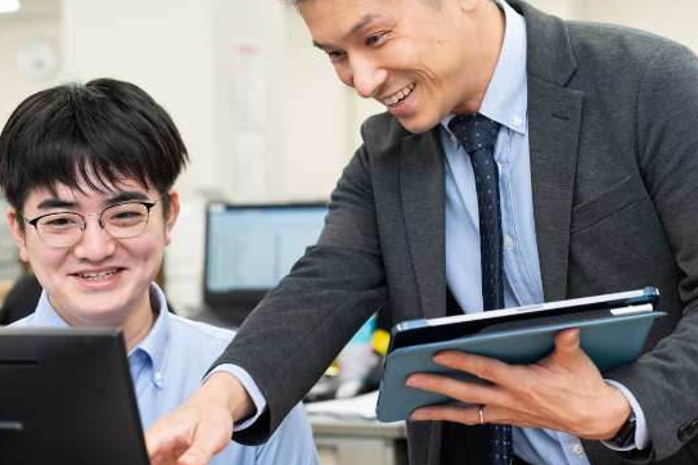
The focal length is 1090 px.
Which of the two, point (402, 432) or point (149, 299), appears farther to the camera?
point (402, 432)

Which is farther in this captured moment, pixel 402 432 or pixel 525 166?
pixel 402 432

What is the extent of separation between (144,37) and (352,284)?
4022mm

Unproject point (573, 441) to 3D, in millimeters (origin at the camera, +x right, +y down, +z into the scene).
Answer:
(270, 250, 1329)

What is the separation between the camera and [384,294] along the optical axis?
4.99 feet

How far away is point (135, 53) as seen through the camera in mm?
5249

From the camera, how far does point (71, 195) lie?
4.74ft

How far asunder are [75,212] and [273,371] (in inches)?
14.4

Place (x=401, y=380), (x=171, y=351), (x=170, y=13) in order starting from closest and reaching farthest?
(x=401, y=380) → (x=171, y=351) → (x=170, y=13)

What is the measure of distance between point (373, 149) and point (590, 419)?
0.57 meters

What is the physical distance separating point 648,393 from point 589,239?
260 mm

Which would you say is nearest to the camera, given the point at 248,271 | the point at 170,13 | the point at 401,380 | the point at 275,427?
the point at 401,380

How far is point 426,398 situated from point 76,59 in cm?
456

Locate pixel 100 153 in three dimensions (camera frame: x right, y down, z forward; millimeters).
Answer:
(-332, -106, 1447)

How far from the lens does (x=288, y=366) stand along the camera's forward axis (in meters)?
1.33

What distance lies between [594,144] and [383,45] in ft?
0.96

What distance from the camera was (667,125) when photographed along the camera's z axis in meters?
1.27

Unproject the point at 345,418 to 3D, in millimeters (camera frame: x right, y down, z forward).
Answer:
(-10, 453, 2692)

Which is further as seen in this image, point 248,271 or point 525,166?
point 248,271

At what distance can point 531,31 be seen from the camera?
1.39m

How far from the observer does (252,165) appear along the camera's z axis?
543 cm

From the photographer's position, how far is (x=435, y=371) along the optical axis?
1095mm

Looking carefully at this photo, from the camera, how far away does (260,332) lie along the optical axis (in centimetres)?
135
